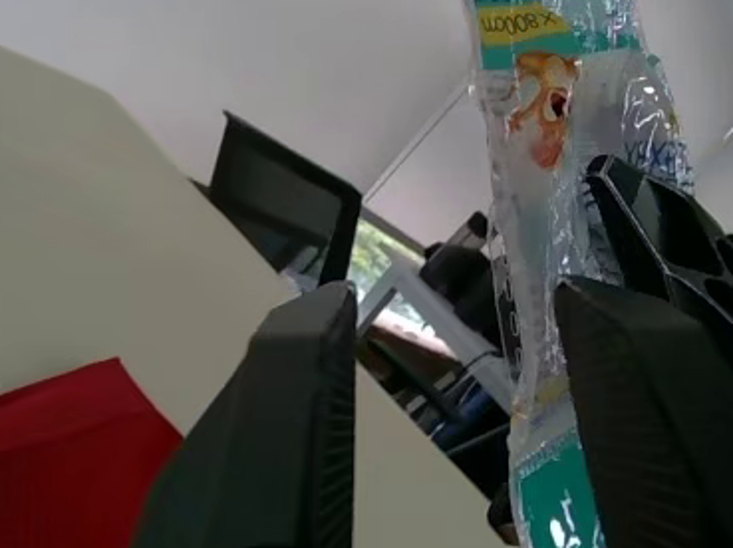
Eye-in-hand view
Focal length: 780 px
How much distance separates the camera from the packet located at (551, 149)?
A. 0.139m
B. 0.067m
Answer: A. 0.139m
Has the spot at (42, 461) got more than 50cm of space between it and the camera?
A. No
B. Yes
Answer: A. No
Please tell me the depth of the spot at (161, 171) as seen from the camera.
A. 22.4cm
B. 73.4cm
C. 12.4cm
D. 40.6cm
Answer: B. 73.4cm
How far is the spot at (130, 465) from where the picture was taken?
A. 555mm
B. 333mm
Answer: B. 333mm
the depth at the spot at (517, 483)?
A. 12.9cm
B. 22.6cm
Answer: A. 12.9cm
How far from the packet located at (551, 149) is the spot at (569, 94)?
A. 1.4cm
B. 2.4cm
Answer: A. 1.4cm
